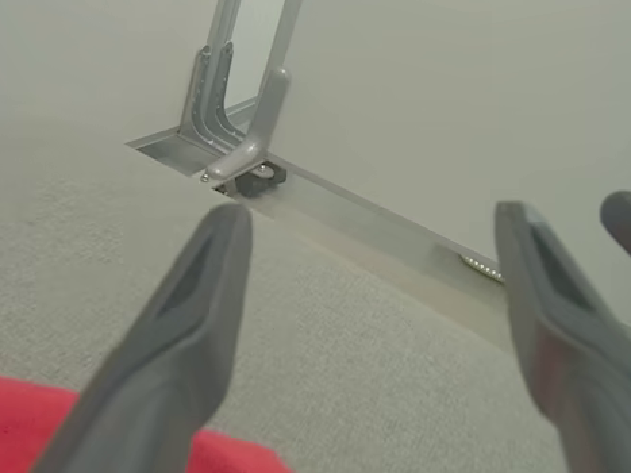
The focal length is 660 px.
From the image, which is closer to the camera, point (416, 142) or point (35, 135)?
point (35, 135)

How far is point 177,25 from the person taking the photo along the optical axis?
109.5cm

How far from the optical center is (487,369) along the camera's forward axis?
420 millimetres

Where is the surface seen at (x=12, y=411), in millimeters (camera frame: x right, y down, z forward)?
(-122, 70, 287)

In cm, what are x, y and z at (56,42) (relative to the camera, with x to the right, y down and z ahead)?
(-34.4, -26.1, 89.7)

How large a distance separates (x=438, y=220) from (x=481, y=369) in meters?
0.594

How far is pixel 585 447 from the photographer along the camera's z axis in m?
0.070

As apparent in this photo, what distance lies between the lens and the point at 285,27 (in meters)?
1.020

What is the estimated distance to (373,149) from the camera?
102.1 centimetres

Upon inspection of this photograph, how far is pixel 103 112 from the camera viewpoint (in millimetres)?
1052

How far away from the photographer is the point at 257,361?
37.1 centimetres

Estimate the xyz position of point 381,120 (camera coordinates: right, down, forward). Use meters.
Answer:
(0.104, -0.179, 1.001)

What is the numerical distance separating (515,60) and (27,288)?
72.9 cm

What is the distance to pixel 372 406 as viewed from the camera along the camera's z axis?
0.372 metres

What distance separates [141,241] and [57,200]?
0.059 m

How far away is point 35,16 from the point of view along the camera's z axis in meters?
0.843

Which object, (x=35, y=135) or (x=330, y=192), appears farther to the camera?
(x=330, y=192)

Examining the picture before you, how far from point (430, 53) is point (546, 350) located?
2.986ft

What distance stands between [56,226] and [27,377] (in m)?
0.127

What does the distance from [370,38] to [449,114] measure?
0.537 feet
